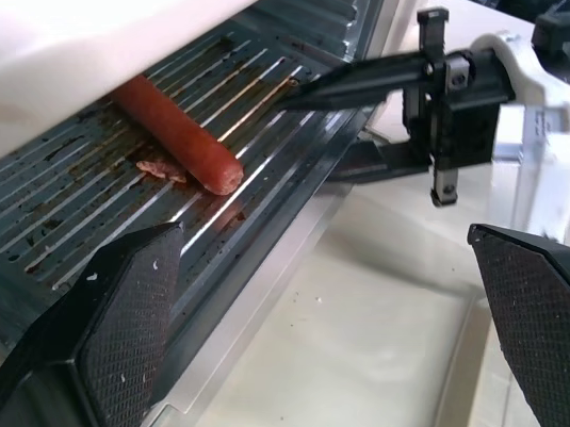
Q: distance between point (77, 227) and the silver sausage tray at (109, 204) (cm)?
~1.7 centimeters

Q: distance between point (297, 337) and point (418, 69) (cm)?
~14.9 centimeters

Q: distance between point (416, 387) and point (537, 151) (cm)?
~13.8 centimeters

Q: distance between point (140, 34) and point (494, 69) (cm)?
~16.7 centimeters

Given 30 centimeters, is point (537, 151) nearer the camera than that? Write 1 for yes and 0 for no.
1

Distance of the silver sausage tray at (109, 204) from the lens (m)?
~0.194 meters

